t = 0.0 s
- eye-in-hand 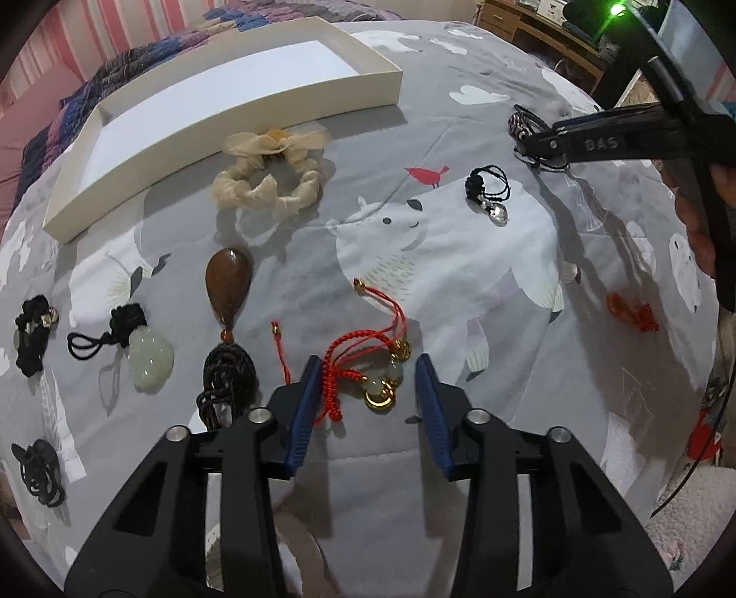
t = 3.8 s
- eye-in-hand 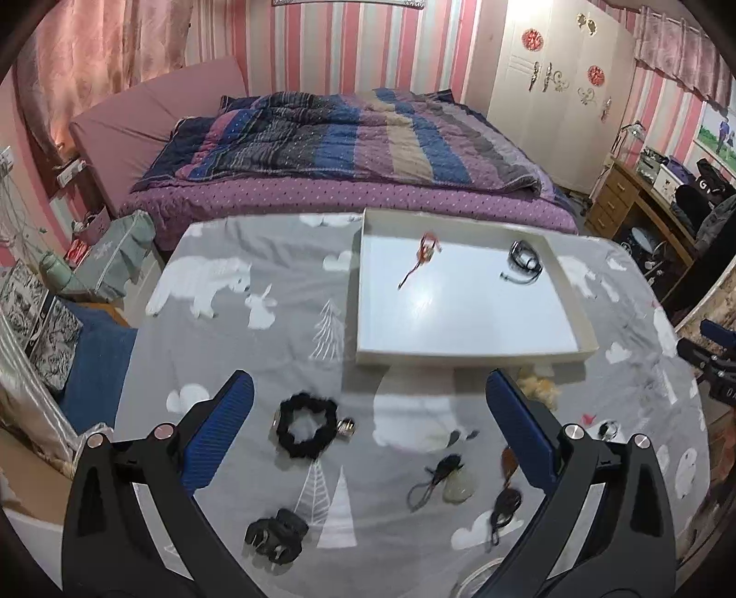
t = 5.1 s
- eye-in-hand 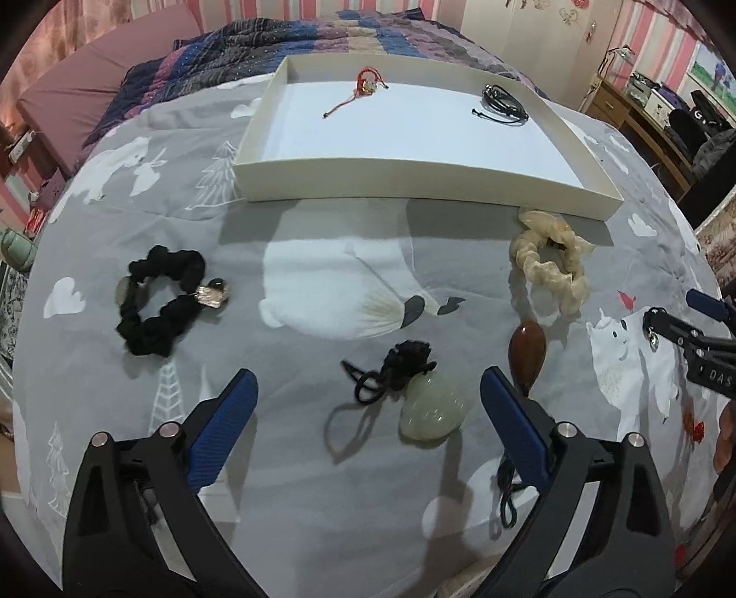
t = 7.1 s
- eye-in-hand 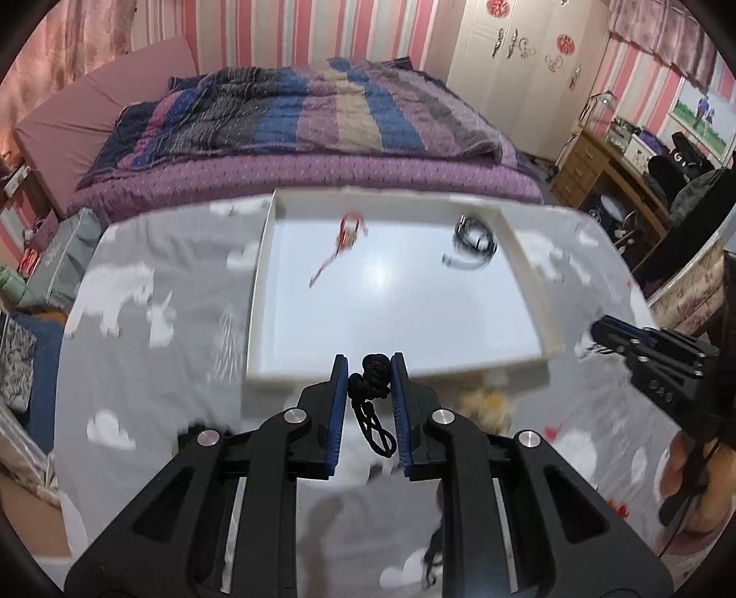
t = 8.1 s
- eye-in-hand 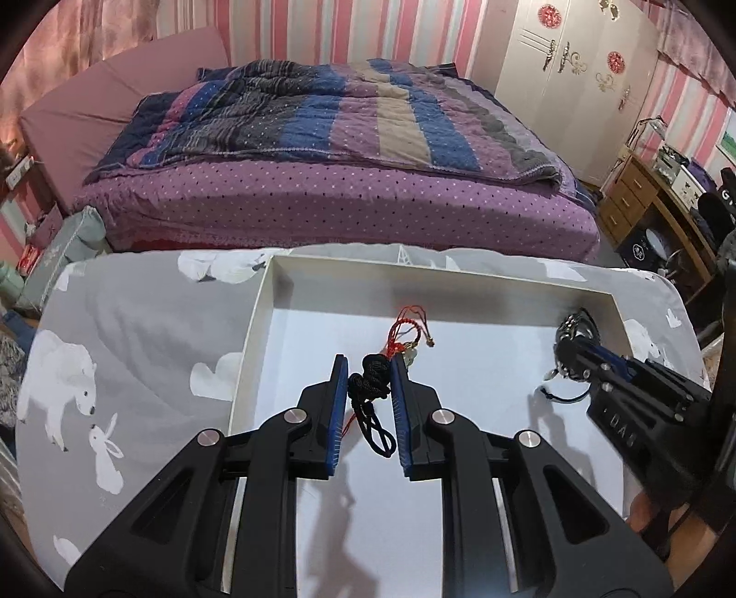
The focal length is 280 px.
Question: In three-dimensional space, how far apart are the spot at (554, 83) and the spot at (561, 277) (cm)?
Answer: 233.6 cm

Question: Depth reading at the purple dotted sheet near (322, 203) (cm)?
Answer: 79.5 cm

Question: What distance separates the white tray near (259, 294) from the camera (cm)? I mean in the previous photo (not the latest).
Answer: 27.2 cm

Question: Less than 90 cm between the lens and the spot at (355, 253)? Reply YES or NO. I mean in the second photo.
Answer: YES

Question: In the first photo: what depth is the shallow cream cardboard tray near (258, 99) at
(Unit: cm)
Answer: 14.9 cm

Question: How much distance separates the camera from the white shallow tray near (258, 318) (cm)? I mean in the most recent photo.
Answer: 17.3 cm

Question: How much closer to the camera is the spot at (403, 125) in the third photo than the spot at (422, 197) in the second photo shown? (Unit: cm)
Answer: 82.0 cm

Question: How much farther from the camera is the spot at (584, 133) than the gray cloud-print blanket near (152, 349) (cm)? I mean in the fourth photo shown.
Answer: 133.6 cm

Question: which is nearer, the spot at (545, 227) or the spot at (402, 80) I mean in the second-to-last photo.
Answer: The spot at (545, 227)

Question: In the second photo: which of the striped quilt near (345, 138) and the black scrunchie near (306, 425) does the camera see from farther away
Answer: The striped quilt

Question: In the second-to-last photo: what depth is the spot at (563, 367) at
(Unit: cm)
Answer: 28.9 cm

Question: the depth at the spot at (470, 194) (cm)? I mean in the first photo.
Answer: 16.6 cm

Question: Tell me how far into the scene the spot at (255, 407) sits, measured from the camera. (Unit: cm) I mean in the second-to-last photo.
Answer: 22.5 cm

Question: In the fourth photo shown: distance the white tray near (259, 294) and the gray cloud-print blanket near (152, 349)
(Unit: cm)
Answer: 13.7 cm

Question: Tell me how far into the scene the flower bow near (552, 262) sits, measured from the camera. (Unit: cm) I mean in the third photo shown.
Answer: 14.0 cm

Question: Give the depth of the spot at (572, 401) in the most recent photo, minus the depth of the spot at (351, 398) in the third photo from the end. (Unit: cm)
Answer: 5.6 cm

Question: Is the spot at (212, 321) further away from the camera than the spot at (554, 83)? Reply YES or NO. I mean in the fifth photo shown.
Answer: NO

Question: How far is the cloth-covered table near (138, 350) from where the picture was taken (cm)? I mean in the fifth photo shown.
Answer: 16.8 cm

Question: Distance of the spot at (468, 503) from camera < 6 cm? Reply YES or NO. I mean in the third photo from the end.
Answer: NO

